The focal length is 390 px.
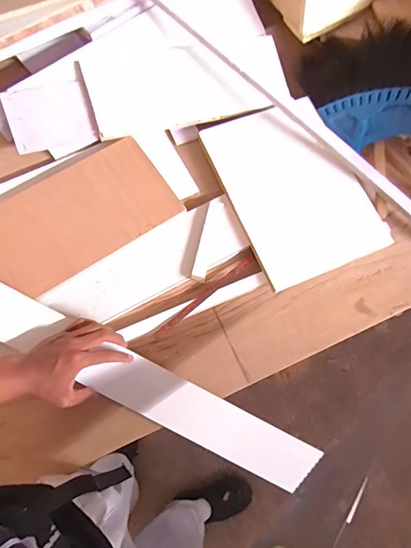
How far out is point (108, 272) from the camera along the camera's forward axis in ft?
2.23

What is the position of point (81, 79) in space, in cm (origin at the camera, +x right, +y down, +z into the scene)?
(-23.0, -35.9, 72.9)

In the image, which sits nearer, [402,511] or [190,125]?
[190,125]

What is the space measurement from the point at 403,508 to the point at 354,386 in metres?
0.41

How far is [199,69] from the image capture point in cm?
76.3

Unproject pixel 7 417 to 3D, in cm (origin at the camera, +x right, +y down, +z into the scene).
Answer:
(-32.0, 23.2, 61.0)

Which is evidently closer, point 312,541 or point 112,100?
point 312,541

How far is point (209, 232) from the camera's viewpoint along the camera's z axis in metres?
0.70

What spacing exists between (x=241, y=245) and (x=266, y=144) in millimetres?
211

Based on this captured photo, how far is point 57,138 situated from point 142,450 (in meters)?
1.06

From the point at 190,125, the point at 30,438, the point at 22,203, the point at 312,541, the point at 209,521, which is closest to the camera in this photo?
the point at 312,541

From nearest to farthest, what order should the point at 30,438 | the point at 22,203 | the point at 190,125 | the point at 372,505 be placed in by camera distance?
the point at 30,438 → the point at 22,203 → the point at 190,125 → the point at 372,505

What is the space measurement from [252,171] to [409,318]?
3.349 ft

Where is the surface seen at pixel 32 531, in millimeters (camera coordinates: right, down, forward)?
(-176, 261, 378)

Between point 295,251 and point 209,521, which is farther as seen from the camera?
point 209,521

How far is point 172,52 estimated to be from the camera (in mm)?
759

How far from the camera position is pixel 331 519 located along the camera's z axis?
390 millimetres

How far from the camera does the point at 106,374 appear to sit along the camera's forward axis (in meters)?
0.60

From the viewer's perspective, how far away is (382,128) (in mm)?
727

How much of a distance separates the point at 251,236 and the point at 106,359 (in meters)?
0.34

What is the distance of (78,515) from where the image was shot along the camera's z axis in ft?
1.41

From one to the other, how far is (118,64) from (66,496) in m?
0.71

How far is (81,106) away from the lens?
2.372 ft
